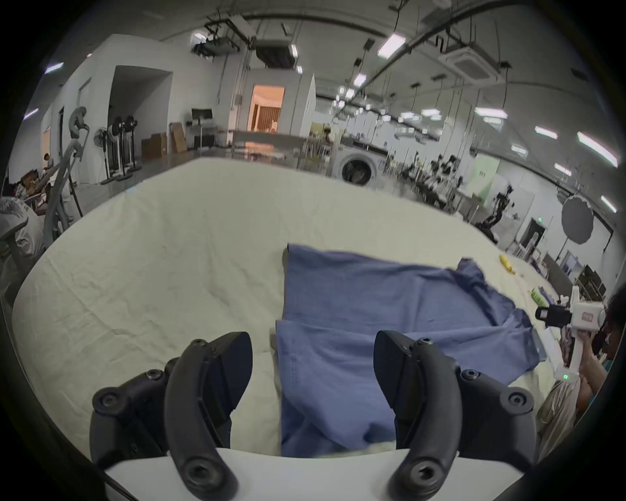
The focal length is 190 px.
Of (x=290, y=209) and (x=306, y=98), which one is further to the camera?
(x=306, y=98)

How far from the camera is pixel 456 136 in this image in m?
4.663

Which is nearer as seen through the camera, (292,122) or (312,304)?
(312,304)

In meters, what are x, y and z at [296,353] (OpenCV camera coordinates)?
(-0.019, 0.116, 0.188)

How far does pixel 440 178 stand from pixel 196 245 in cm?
567.6

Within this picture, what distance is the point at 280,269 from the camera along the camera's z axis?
0.302 metres

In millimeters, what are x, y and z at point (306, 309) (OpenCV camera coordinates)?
(-10, 81, 247)

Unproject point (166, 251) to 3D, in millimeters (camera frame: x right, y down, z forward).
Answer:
(-258, 2, 259)

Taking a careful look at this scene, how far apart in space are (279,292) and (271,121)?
7.240 m

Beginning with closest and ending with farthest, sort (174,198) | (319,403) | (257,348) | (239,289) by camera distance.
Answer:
(319,403), (257,348), (239,289), (174,198)

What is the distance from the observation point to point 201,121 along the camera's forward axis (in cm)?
392.1

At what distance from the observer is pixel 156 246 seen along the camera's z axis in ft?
0.852

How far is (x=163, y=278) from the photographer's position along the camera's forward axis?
217 millimetres

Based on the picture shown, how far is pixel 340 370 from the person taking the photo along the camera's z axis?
0.611 feet

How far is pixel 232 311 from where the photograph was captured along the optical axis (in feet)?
0.710

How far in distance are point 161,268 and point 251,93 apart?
293.41 inches

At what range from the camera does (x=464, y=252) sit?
1.903 ft

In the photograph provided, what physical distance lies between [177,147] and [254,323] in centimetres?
566.7

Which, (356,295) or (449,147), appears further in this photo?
(449,147)

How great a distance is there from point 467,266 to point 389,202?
521 mm

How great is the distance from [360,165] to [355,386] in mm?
2200

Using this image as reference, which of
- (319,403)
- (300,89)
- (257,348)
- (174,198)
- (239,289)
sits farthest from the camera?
(300,89)

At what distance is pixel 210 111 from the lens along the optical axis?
402.3cm
